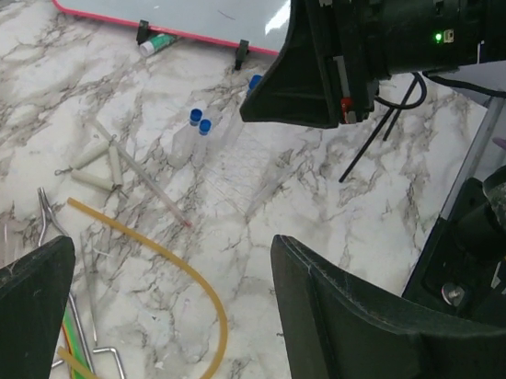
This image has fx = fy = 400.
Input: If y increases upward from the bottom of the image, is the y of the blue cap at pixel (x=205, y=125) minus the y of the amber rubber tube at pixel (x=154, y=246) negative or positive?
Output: Positive
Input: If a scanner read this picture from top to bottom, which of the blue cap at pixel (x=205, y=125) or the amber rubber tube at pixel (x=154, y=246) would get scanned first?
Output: The blue cap
